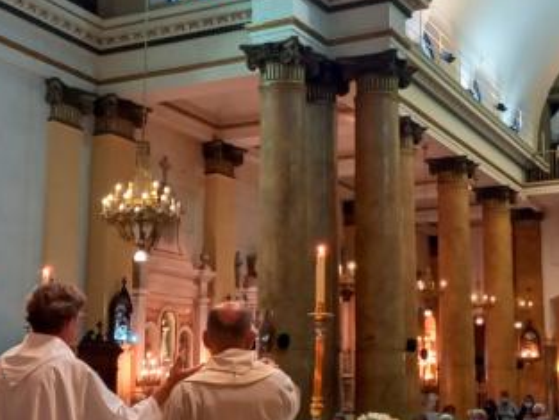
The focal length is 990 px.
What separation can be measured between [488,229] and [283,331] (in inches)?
399

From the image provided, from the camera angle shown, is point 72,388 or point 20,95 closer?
point 72,388

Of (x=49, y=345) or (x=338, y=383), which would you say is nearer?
(x=49, y=345)

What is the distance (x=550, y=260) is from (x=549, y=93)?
4.24m

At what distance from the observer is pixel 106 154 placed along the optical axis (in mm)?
16513

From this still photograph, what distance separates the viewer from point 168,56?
16158mm

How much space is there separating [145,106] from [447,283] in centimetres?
619

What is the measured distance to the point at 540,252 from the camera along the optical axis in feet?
83.0

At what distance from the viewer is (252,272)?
65.5 ft

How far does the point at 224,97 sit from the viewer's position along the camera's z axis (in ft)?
58.7

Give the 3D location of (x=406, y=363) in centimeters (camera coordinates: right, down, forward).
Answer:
(188, 227, 1457)

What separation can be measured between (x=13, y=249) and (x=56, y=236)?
853mm

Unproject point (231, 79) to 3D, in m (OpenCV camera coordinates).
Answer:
(-0.74, -2.03, 15.62)

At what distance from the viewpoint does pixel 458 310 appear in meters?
17.6

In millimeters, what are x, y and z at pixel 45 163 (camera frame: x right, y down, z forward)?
(-3640, -719, 15785)

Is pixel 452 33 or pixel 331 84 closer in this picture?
pixel 331 84

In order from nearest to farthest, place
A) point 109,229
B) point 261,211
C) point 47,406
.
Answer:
point 47,406 < point 261,211 < point 109,229

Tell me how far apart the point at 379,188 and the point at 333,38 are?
2.38 m

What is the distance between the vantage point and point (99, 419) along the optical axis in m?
4.00

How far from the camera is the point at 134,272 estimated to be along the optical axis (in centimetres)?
1662

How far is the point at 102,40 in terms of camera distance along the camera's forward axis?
55.0 feet

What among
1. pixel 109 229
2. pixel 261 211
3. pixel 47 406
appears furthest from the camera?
pixel 109 229

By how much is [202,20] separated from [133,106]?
77.0 inches
